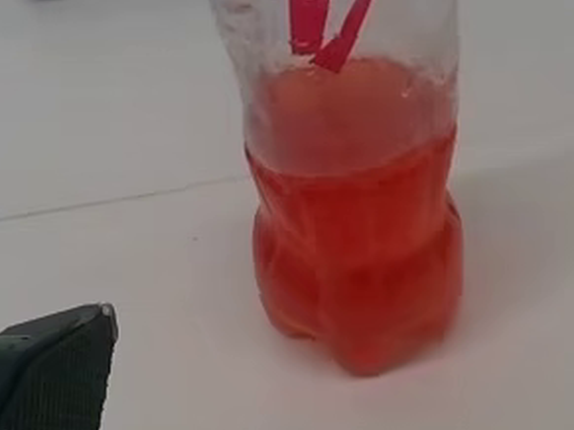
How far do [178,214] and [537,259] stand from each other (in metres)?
0.126

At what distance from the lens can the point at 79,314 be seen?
3.78 inches

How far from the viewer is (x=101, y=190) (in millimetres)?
305

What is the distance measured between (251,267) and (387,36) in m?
0.109

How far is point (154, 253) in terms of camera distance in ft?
0.879

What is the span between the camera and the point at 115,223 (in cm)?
28.6

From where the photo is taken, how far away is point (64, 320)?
3.61 inches

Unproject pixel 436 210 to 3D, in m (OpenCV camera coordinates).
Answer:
(0.038, -0.001, 0.197)

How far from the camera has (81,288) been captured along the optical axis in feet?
0.849

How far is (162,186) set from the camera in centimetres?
30.0

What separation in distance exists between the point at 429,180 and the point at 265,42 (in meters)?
0.052

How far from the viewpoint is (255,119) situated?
183 mm

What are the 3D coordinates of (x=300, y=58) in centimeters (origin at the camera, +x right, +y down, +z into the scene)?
(0.3, -3.2, 16.4)

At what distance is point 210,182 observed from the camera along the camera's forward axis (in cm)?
29.8

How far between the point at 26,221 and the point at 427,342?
16.3 centimetres

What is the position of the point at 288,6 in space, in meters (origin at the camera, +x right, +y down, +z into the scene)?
(0.000, -0.042, 0.159)

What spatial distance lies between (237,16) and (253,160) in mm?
40
